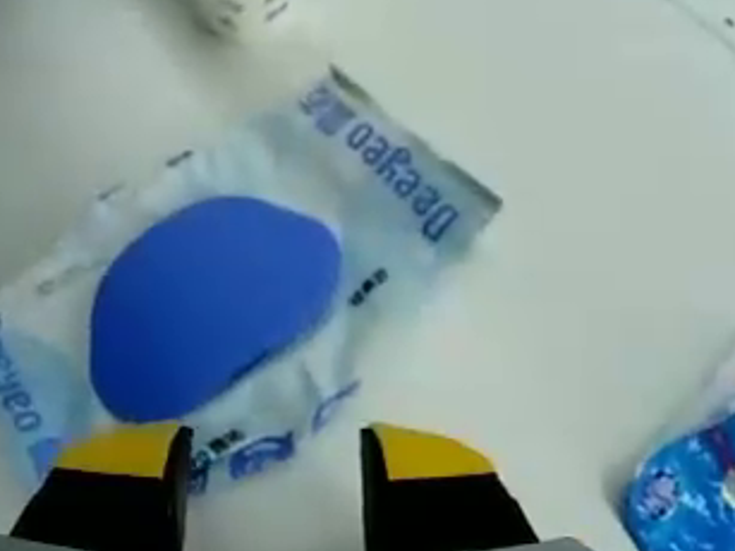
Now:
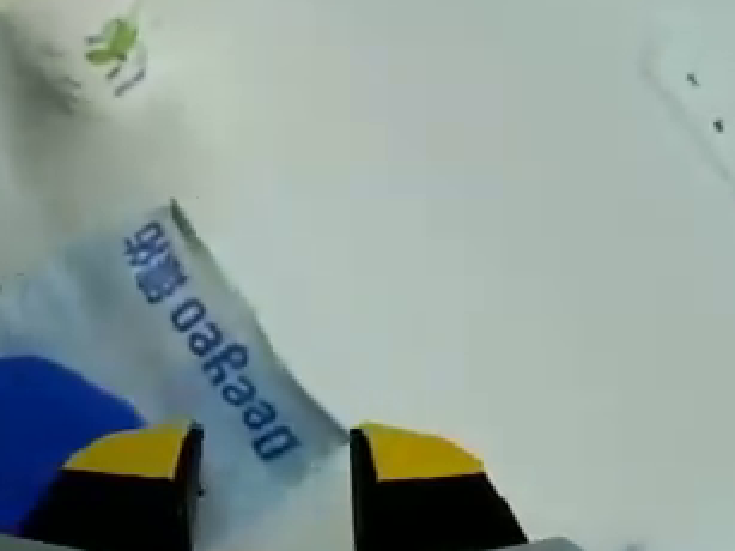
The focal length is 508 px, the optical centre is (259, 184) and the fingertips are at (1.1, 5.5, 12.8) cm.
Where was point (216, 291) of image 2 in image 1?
[380, 119]
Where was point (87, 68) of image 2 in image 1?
out of view
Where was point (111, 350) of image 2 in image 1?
[298, 179]
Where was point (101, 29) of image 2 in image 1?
out of view
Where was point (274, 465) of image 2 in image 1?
[439, 244]
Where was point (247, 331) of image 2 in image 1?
[409, 141]
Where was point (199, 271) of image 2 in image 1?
[364, 108]
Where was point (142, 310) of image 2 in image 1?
[322, 142]
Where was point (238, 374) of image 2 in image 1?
[406, 169]
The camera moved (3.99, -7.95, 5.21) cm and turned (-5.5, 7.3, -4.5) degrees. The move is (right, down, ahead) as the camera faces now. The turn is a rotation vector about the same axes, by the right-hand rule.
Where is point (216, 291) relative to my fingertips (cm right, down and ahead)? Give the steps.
Same point in image 1: (380, 119)
Lens distortion: small
Corrected for the turn = (380, 119) rotated by (5.5, -7.3, 4.5) degrees = (321, 78)
Disparity in y = 78 - 291 = -213 px
Pixels from centre = 78 - 184 = -106 px
Depth = (focal length * move down - pixels from centre * move ahead) / disparity = (508 * (-7.95) - (-106) * 5.21) / (-213) = (-4038.6 - (-552.26)) / (-213) = -3486.34 / (-213) = 16.4 cm
Right of the camera = (x - centre x) * depth / focal length = (216 - 259) * 16.4 / 508 = -1.4 cm
Down from the camera = (y - centre y) * depth / focal length = (291 - 184) * 16.4 / 508 = 3.5 cm
Offset = (right, down, depth) - fingertips = (-1.4, 3.5, 16.4) - (1.1, 5.5, 12.8) = (-2.5, -2.0, 3.6) cm
If I closed now, would that point be between the fingertips? no
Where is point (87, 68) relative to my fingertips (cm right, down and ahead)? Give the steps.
Same point in image 1: out of view, so can't triangulate
Depth ≈ 18.2 cm
Right of the camera ≈ -6.6 cm
Down from the camera ≈ -4.4 cm
Offset = (right, down, depth) - fingertips = (-6.6, -4.4, 18.2) - (1.1, 5.5, 12.8) = (-7.7, -9.9, 5.4) cm
If I closed now, would that point be between the fingertips? no
